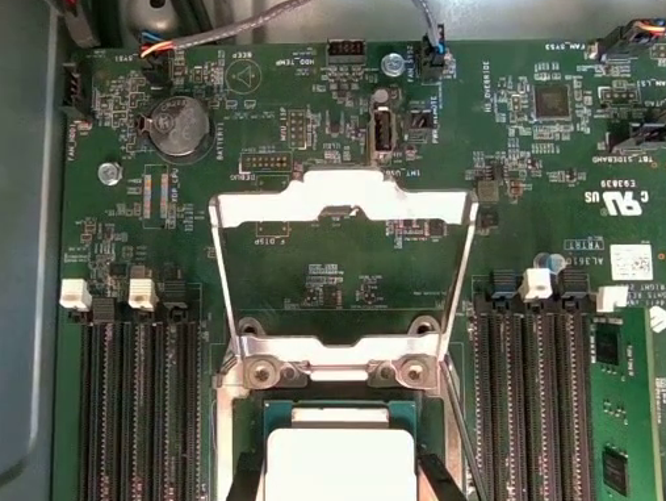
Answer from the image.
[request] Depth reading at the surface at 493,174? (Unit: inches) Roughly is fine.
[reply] 7
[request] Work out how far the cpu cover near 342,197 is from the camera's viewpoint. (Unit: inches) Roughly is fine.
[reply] 6
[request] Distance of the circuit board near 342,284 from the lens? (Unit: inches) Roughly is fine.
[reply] 7
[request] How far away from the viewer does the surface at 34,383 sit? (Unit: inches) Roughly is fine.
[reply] 6
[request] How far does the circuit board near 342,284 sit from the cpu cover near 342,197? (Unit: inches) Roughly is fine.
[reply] 1
